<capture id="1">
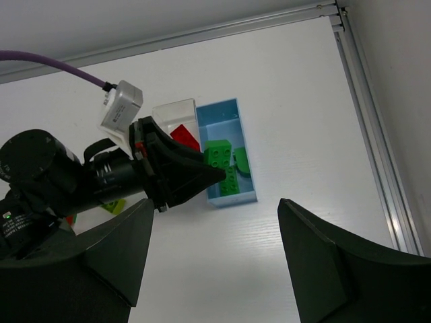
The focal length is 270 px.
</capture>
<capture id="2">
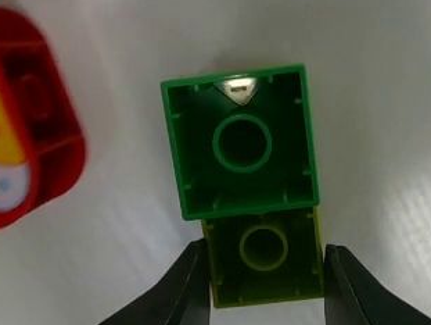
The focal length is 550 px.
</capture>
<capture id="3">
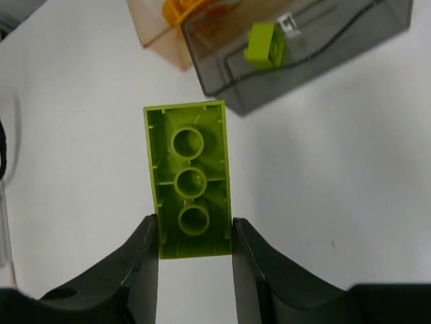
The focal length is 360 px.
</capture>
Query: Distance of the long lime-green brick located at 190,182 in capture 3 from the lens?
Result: 0.148 m
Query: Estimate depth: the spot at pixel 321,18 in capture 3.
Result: 0.317 m
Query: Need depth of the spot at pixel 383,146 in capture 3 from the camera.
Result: 0.275 m
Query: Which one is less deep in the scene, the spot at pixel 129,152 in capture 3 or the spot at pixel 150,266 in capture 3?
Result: the spot at pixel 150,266 in capture 3
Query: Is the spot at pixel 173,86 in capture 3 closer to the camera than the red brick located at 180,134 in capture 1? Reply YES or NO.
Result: YES
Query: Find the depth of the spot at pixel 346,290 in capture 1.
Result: 0.071 m
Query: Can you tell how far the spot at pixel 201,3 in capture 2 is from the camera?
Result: 0.164 m
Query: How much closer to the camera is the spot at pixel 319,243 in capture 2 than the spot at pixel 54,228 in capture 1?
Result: 0.148 m
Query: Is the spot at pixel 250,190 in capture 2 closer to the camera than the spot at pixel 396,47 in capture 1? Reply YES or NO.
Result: YES
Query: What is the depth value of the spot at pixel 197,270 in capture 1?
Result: 0.440 m
